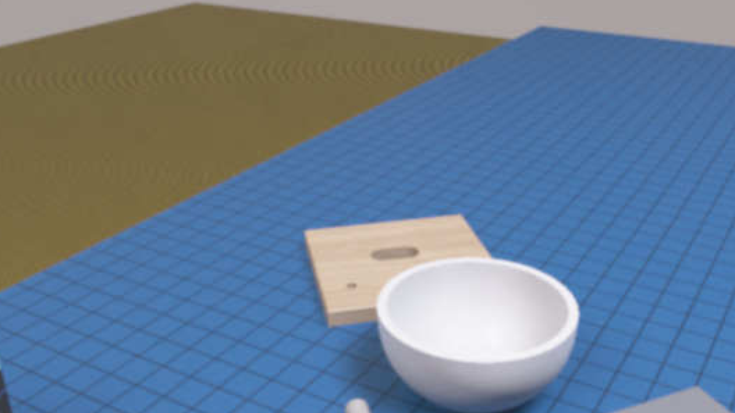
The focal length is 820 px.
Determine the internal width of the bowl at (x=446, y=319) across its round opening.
3 inches
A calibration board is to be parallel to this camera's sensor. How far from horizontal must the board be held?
66°
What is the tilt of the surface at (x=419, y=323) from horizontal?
60°
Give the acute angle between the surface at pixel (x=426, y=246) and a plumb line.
89°
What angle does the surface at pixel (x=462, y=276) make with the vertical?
5°
